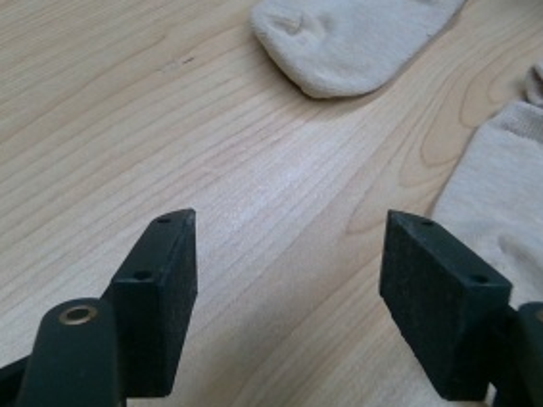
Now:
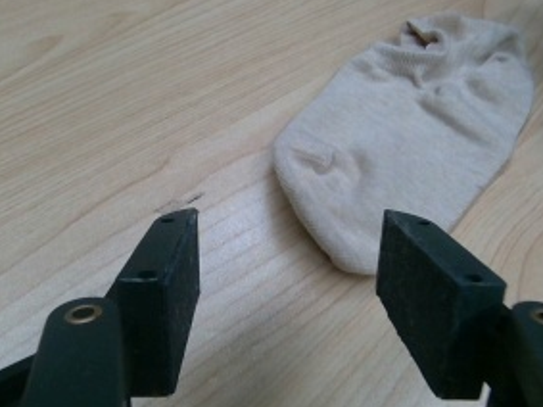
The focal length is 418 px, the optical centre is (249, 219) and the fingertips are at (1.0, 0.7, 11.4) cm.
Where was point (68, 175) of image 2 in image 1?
[83, 51]
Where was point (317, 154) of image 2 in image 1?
[288, 17]
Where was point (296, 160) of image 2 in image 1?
[271, 23]
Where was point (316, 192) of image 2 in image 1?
[289, 47]
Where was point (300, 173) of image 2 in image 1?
[275, 34]
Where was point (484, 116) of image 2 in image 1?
out of view
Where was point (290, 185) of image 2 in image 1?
[268, 44]
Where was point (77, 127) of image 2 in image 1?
[88, 17]
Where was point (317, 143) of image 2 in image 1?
[287, 9]
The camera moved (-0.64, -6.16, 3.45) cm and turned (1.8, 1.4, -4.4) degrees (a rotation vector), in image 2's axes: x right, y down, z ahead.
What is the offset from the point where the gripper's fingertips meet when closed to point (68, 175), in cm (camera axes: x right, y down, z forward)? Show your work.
In image 1: (83, 51)
Lens distortion: small
With the camera's turn undone = (83, 51) rotated by (-1.8, -1.4, 4.4) degrees = (86, 52)
Parallax in y = 52 − 175 = -123 px
Pixels from centre = 52 − 219 = -167 px
Depth = (focal length × move down − pixels from centre × move ahead) ÷ parallax = (418 × (-6.16) − (-167) × 3.45) ÷ (-123) = (-2574.88 − (-576.15)) ÷ (-123) = -1998.73 ÷ (-123) = 16.2 cm
Right of the camera = (x − centre x) × depth ÷ focal length = (68 − 249) × 16.2 ÷ 418 = -7.0 cm
Down from the camera = (y − centre y) × depth ÷ focal length = (175 − 219) × 16.2 ÷ 418 = -1.7 cm
Offset = (right, down, depth) − fingertips = (-7.0, -1.7, 16.2) − (1.0, 0.7, 11.4) = (-8.0, -2.4, 4.8) cm
Would the fingertips close on that exact spot? no
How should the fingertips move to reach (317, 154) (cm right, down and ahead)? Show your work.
In image 1: (288, 17)
Lens distortion: small
With the camera's turn undone = (288, 17) rotated by (-1.8, -1.4, 4.4) degrees = (292, 37)
Parallax in y = 37 − 154 = -117 px
Pixels from centre = 37 − 219 = -182 px
Depth = (focal length × move down − pixels from centre × move ahead) ÷ parallax = (418 × (-6.16) − (-182) × 3.45) ÷ (-117) = (-2574.88 − (-627.9)) ÷ (-117) = -1946.98 ÷ (-117) = 16.6 cm
Right of the camera = (x − centre x) × depth ÷ focal length = (317 − 249) × 16.6 ÷ 418 = 2.7 cm
Down from the camera = (y − centre y) × depth ÷ focal length = (154 − 219) × 16.6 ÷ 418 = -2.6 cm
Offset = (right, down, depth) − fingertips = (2.7, -2.6, 16.6) − (1.0, 0.7, 11.4) = (1.7, -3.3, 5.2) cm
Would the fingertips close on that exact spot? no
